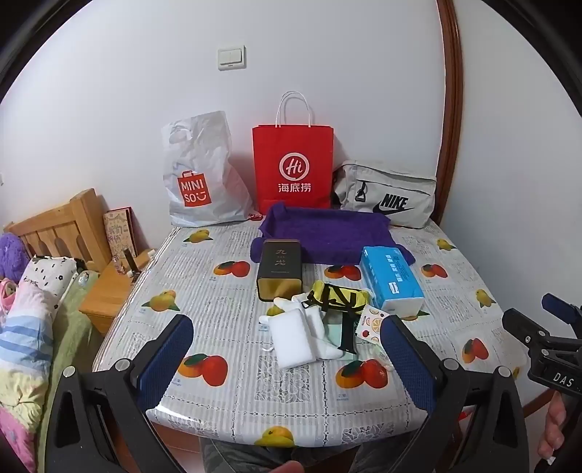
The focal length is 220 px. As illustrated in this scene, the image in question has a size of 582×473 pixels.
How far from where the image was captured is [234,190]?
1.937 ft

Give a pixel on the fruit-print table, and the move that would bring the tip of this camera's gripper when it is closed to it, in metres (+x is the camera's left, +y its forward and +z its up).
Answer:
(225, 313), offset (0.113, 0.261, -0.077)

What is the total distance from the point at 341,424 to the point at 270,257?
0.31 metres

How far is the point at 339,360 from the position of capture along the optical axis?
312mm

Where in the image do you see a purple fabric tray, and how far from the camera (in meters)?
[327, 236], 0.590 meters

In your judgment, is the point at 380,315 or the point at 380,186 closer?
the point at 380,315

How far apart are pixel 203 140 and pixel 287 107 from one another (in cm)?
30.7

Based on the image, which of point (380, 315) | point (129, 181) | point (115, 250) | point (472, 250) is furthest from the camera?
point (115, 250)

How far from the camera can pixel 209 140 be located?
0.48 meters

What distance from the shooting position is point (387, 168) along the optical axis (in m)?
0.62

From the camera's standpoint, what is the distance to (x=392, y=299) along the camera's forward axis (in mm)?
344

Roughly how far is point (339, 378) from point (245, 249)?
0.37 meters

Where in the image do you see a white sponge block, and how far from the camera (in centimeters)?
(290,336), 29.9 centimeters

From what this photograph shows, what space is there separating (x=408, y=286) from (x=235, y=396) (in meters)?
0.34

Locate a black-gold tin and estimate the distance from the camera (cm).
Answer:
(280, 271), 39.1 cm

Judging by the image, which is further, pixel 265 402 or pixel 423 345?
pixel 265 402

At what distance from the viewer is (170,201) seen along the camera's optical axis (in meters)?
0.58

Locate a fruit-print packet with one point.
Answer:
[371,324]

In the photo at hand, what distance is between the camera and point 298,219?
65.3 centimetres

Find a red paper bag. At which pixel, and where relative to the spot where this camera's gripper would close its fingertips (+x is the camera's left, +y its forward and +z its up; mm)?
(293, 167), offset (-17, 476, 278)

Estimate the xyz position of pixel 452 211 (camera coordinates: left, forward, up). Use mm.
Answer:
(-669, 713, 168)

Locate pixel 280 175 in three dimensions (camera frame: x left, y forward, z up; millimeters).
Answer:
(18, 622, 225)

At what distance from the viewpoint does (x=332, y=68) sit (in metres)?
0.52
